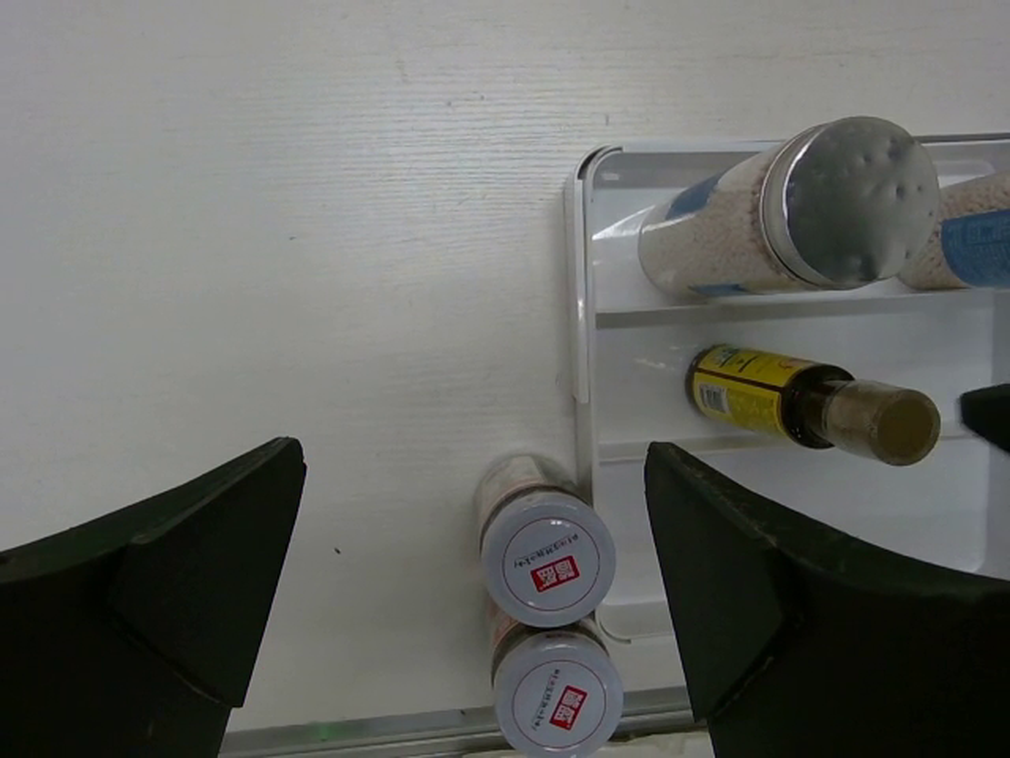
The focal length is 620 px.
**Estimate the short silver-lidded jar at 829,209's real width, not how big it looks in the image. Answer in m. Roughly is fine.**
About 0.05 metres

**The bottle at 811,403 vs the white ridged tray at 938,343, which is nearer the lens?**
The bottle

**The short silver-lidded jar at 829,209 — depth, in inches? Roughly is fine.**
About 8 inches

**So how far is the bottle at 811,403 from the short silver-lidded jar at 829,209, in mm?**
About 81 millimetres

